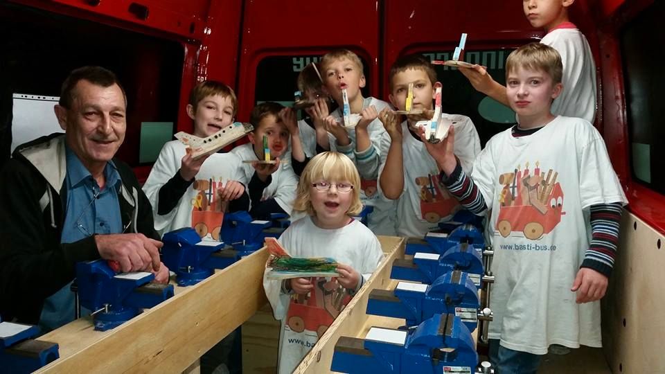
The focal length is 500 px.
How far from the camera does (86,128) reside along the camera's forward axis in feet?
5.89

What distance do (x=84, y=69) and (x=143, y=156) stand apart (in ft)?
4.07

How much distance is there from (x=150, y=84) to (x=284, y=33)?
0.97 m

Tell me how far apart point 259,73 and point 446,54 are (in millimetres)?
1299

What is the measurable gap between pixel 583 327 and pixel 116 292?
1778 mm

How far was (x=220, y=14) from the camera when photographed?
3359 mm

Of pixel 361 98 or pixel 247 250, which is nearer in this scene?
pixel 247 250

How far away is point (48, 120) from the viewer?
2.42 metres

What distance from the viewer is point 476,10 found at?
120 inches

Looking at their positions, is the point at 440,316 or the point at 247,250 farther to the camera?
the point at 247,250

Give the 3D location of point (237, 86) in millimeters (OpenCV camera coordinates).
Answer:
(-682, -722, 3590)

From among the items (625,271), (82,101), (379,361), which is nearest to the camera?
(379,361)

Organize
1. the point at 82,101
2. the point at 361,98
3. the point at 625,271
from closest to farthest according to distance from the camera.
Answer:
the point at 82,101, the point at 625,271, the point at 361,98

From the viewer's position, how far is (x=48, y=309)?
5.57 ft

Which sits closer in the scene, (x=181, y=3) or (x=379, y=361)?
(x=379, y=361)

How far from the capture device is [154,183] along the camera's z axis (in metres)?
2.60

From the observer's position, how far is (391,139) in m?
2.49

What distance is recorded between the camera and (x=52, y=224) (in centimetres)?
167

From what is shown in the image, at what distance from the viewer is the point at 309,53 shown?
3.41m

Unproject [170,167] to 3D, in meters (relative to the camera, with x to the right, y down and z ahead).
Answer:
(-0.85, -0.10, 2.63)

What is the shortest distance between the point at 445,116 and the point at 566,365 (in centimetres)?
142

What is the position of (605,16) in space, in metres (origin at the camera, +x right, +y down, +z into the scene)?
(1.40, -0.87, 2.56)

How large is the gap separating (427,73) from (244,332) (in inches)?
69.6
